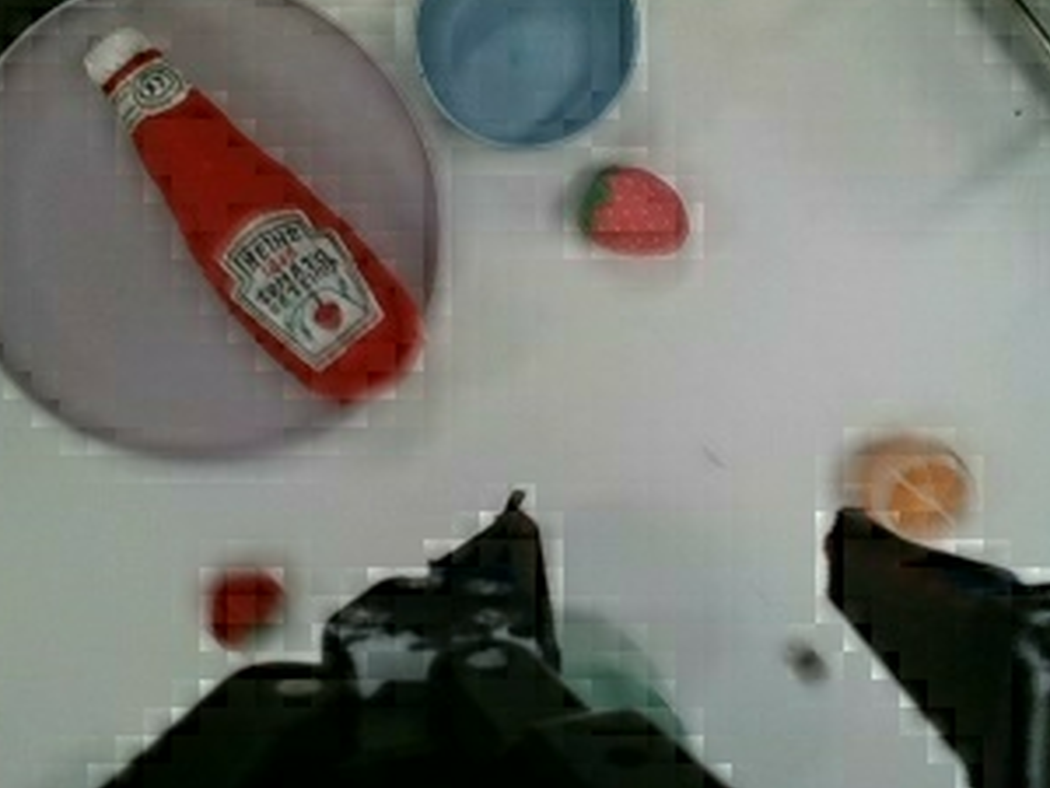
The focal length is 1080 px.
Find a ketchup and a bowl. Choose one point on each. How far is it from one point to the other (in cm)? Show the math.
Ketchup: pixel (257, 239), depth ~ 48.5 cm
Bowl: pixel (526, 40), depth ~ 54.7 cm
Difference across the image ~ 16.4 cm
Depth difference = 54.7 - 48.5 = 6.2 cm
Total distance = sqrt(difference across the image**2 + depth difference**2) = sqrt(16.4**2 + 6.2**2) = 17.5 cm
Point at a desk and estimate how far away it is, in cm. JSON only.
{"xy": [775, 390], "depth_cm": 56.1}
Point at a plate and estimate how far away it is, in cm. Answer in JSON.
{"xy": [57, 337], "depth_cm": 53.9}
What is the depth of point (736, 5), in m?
0.56
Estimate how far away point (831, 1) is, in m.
0.56
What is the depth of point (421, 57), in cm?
53.7
